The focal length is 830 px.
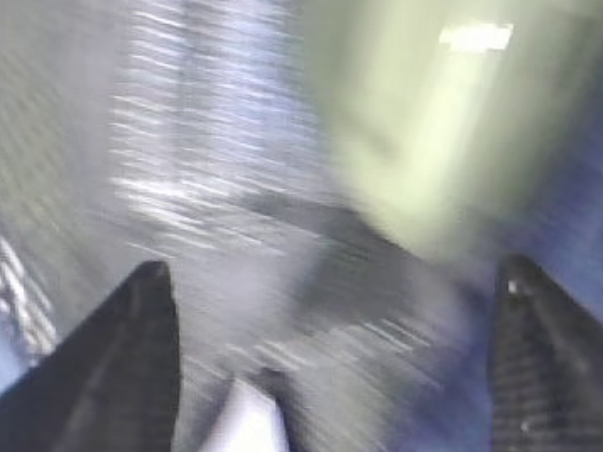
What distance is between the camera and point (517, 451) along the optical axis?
108 millimetres

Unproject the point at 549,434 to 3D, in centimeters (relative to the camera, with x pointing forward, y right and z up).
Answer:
(9.5, 2.8, -2.3)

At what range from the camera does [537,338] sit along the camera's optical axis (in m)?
0.097

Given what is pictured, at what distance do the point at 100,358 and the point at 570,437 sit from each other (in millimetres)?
50

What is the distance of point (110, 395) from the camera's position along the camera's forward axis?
0.091 m

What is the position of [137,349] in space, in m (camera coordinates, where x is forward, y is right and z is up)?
(0.100, -0.019, -0.014)

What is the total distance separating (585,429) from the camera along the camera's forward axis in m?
0.084

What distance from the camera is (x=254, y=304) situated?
22.6cm

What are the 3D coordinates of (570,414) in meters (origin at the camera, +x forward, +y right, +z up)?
(0.088, 0.028, -0.019)

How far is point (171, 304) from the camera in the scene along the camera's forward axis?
4.47 inches

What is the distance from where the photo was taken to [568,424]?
3.50 inches

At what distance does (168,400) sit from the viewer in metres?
0.115

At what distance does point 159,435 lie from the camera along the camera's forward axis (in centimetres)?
11.2
